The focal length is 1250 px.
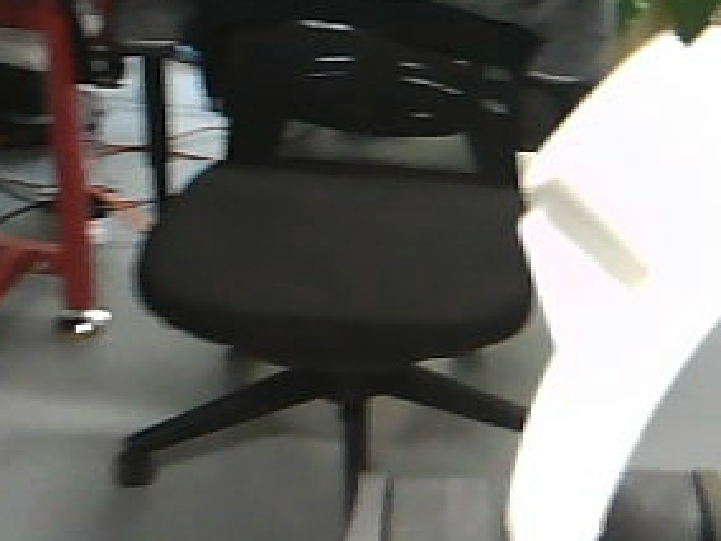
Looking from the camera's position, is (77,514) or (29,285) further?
(29,285)

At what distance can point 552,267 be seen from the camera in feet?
0.389

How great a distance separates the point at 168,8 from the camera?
5.222ft

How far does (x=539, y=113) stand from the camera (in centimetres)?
175.2

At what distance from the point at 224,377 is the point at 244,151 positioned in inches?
14.58

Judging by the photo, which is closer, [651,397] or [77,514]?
[651,397]

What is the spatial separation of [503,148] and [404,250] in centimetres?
30.4

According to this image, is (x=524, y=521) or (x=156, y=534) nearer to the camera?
(x=524, y=521)

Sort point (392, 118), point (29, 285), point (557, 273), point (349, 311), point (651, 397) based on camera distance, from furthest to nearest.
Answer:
point (29, 285) → point (392, 118) → point (349, 311) → point (557, 273) → point (651, 397)

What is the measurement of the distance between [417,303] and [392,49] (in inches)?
18.34

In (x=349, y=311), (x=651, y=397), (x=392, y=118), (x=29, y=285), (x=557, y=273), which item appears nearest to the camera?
(x=651, y=397)

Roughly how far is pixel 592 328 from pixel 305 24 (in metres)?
1.711

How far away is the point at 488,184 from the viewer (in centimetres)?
177.1

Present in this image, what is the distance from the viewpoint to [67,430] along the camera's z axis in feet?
6.232

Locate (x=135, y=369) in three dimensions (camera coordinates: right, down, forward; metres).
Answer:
(-0.342, 0.153, 2.035)

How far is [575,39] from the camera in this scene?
1.687m

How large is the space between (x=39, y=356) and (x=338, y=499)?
0.592 m

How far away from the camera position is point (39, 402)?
196.3cm

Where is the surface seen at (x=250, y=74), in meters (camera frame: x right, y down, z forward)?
(-0.154, -0.277, 1.817)

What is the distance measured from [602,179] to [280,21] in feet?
5.567

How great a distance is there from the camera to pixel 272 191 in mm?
1723

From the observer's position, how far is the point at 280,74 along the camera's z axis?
181.6 centimetres

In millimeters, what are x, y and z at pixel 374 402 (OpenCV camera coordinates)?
(23, 201, 1937)
